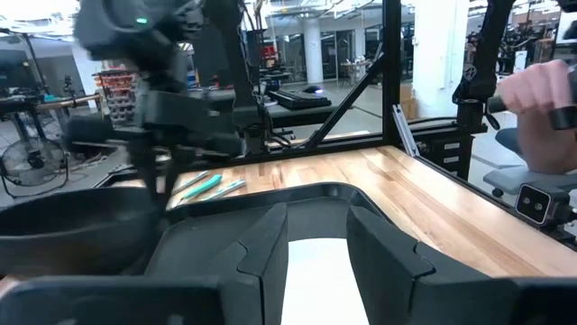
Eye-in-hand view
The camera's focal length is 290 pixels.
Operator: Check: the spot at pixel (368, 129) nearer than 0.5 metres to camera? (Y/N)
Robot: N
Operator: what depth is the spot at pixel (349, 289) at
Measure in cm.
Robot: 29.4 centimetres
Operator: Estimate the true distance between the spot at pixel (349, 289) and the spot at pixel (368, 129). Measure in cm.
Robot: 64.5 centimetres
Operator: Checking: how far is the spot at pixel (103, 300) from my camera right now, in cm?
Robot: 3.5 centimetres
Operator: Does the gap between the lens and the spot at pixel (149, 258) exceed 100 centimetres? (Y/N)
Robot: N
